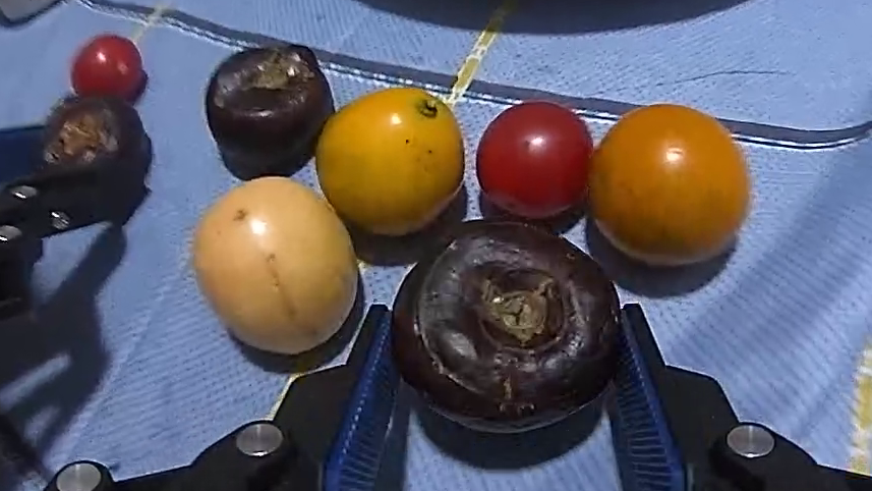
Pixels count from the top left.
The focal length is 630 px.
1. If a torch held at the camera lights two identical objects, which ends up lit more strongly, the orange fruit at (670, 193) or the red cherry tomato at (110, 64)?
the orange fruit
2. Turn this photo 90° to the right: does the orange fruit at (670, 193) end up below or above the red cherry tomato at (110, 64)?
below
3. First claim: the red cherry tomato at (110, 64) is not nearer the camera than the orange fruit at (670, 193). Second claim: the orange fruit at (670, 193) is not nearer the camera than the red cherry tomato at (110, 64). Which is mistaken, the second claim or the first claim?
the second claim
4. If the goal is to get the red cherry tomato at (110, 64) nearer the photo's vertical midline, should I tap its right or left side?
left
